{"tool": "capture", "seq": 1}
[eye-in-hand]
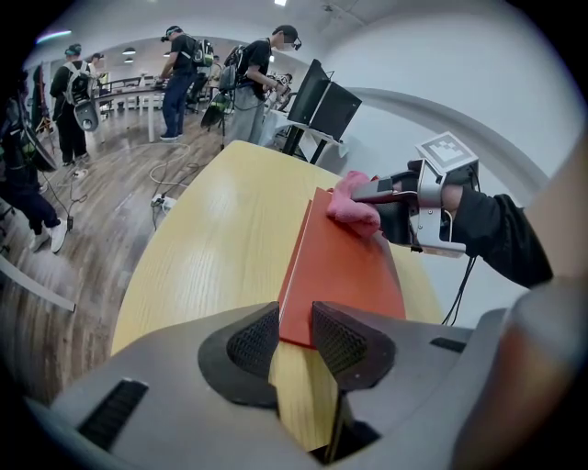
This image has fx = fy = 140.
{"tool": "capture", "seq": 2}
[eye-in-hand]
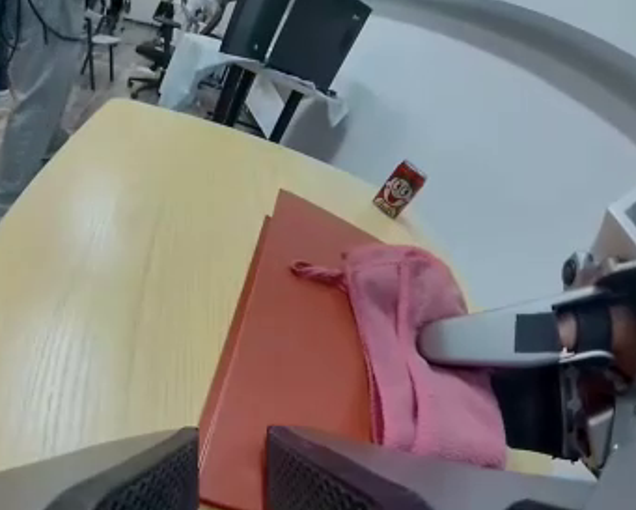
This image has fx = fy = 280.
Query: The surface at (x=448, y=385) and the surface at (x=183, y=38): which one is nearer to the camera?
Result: The surface at (x=448, y=385), by the look of it.
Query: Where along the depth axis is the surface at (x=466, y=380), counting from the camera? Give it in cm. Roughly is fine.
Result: It's about 16 cm away.
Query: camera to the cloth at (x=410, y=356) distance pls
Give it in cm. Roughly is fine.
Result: Estimated at 17 cm.
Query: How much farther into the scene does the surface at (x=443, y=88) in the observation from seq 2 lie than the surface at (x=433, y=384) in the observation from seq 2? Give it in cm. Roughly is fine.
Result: Something like 106 cm.
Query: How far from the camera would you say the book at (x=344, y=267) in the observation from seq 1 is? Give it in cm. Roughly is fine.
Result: It's roughly 15 cm from the lens.
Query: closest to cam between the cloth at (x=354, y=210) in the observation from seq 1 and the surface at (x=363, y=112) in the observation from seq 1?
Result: It looks like the cloth at (x=354, y=210) in the observation from seq 1 is nearer.
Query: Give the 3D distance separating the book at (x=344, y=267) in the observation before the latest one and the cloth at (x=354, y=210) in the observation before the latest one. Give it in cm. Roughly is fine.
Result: I get 9 cm.
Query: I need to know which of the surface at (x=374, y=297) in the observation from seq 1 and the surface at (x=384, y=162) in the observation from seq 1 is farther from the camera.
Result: The surface at (x=384, y=162) in the observation from seq 1 is deeper.
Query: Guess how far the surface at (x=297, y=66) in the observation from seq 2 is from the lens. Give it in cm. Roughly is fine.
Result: 126 cm or so.
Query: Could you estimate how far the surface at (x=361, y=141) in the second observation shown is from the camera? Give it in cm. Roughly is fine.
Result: The surface at (x=361, y=141) in the second observation shown sits about 158 cm away.
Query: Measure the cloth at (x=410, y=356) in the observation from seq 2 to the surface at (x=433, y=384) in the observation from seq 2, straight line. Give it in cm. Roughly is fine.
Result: Around 2 cm, point to point.
